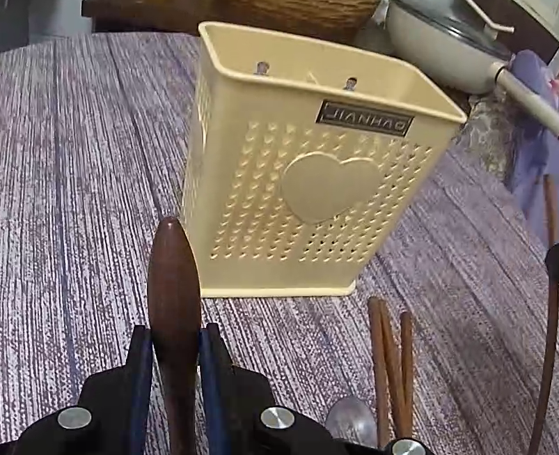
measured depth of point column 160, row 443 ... 19 centimetres
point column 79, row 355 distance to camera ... 21 centimetres
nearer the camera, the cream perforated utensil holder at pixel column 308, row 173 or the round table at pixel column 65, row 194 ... the cream perforated utensil holder
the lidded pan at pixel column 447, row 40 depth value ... 69 centimetres
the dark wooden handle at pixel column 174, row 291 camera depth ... 12 centimetres
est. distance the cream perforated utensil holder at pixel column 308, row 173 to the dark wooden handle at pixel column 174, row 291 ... 12 centimetres
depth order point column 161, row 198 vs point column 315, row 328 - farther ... point column 161, row 198
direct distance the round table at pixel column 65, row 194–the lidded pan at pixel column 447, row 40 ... 69 centimetres
